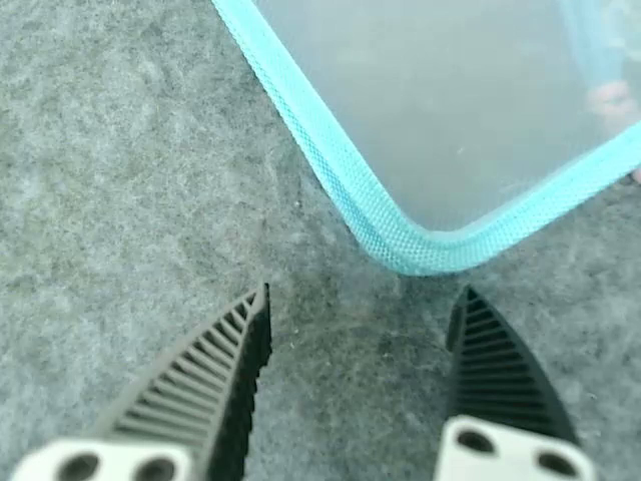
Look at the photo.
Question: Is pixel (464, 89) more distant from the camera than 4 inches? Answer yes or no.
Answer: Yes.

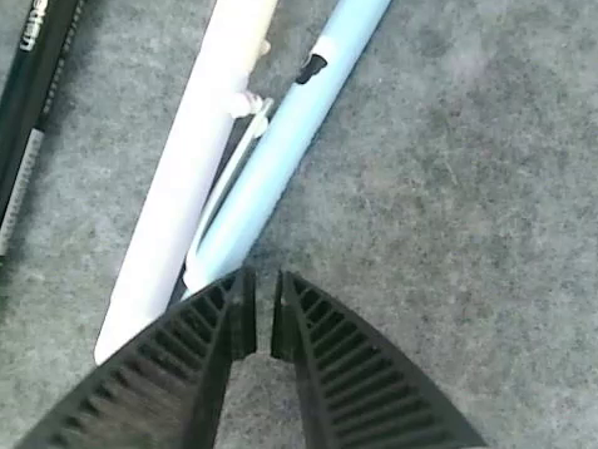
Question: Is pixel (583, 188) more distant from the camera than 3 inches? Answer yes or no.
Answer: Yes.

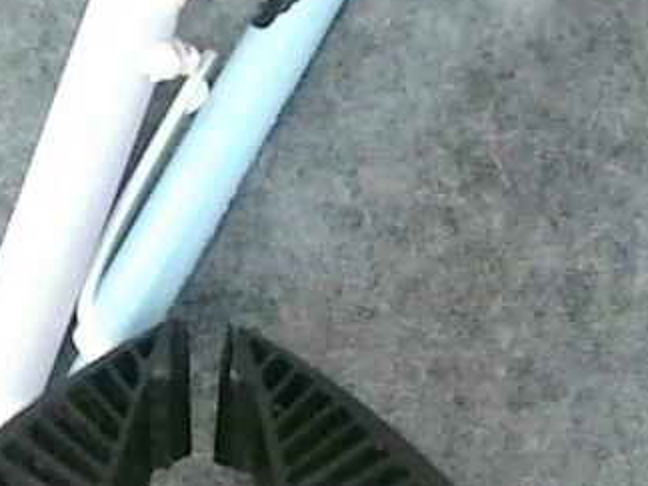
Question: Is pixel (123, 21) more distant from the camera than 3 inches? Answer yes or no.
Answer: Yes.

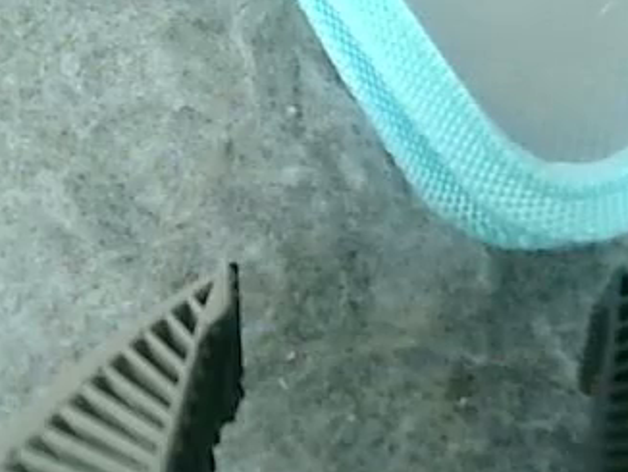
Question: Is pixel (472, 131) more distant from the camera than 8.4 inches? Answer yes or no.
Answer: No.

